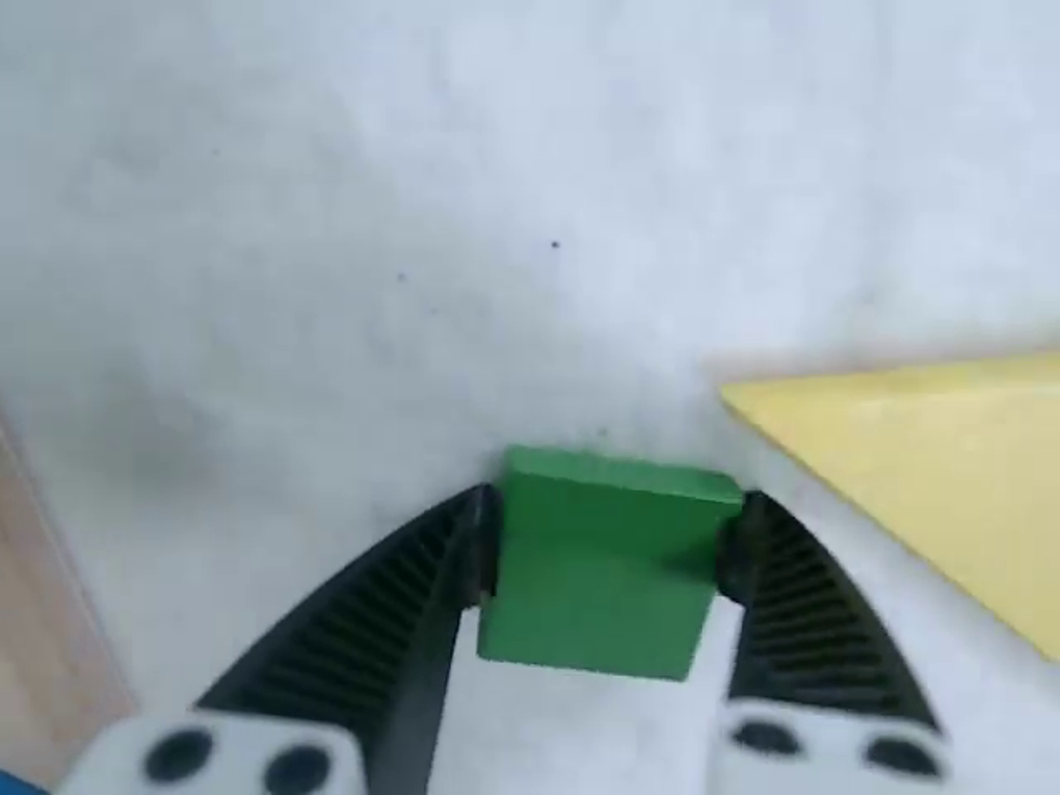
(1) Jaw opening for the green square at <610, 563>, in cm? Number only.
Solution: 3.3
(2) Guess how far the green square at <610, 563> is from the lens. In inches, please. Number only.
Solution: 4.5
